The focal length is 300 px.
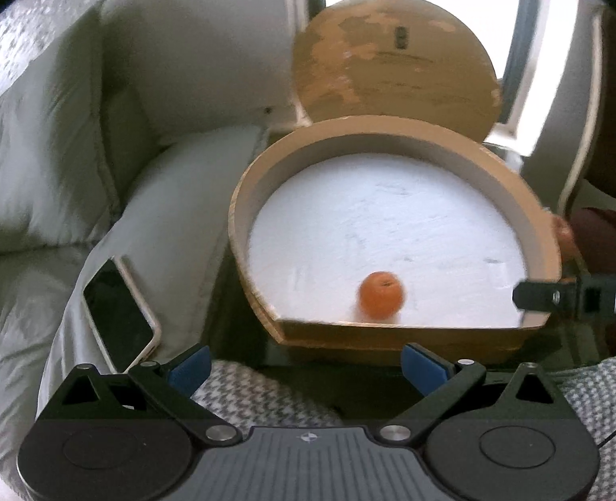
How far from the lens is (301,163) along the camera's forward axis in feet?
1.36

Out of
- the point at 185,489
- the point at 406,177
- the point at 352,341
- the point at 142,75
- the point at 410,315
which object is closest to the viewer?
the point at 185,489

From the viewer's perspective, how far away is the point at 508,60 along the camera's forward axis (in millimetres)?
442

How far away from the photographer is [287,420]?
22.2 cm

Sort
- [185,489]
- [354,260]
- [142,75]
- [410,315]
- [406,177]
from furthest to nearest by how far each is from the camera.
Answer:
[142,75] → [406,177] → [354,260] → [410,315] → [185,489]

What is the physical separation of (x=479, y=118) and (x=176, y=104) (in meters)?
0.57

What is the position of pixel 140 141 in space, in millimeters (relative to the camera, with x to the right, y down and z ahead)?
(-362, -243, 543)

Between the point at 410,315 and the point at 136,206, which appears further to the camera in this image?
the point at 136,206

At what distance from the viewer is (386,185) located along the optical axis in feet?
1.28

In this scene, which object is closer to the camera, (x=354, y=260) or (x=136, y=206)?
(x=354, y=260)

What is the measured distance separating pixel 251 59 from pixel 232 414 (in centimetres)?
53.7

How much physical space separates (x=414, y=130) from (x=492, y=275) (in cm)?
22.9

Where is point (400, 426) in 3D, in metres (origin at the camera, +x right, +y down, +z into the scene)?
(0.021, 0.039, 0.057)

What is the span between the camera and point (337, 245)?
33.2 centimetres

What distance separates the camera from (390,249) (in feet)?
1.06

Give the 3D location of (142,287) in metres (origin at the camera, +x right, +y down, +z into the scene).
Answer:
(-0.197, 0.041, 0.312)

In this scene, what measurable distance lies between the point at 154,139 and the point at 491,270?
2.280 ft

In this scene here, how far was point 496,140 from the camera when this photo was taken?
1.756 ft

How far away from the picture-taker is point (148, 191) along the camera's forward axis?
42.0 cm

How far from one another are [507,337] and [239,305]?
276 millimetres

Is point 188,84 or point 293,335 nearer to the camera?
point 293,335

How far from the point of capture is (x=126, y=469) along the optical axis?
0.04m

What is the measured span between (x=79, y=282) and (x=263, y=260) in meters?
0.30
